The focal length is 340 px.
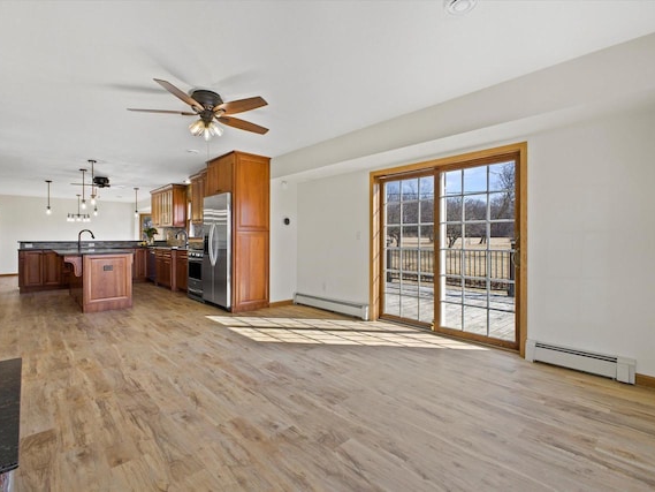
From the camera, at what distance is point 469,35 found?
2280 mm

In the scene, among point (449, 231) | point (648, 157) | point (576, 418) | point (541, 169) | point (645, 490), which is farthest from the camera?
point (449, 231)

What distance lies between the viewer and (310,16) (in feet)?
6.74

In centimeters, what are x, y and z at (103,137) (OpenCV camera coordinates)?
(-302, -145, 441)

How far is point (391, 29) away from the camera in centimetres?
220

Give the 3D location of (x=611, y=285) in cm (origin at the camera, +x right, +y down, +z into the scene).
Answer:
(241, 33, 296)

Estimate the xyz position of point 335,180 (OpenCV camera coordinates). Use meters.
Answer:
(0.12, -1.04, 5.35)

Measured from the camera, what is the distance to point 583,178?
309 centimetres

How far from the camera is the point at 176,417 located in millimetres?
2166

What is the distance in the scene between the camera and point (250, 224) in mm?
5429

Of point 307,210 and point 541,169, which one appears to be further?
point 307,210

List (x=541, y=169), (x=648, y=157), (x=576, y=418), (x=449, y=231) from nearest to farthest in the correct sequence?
(x=576, y=418)
(x=648, y=157)
(x=541, y=169)
(x=449, y=231)

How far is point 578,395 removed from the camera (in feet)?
8.50

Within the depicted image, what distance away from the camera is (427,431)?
2.08 metres

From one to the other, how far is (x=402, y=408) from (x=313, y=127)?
3181mm

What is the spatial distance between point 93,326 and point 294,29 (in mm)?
4316

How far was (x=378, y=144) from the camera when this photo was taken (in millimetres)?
3993

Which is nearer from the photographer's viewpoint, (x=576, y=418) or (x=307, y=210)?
(x=576, y=418)

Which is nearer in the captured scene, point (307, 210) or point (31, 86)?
point (31, 86)

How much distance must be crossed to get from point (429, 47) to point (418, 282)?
9.36ft

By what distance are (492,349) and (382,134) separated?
104 inches

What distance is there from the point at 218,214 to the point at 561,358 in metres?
4.78

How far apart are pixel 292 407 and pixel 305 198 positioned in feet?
13.3
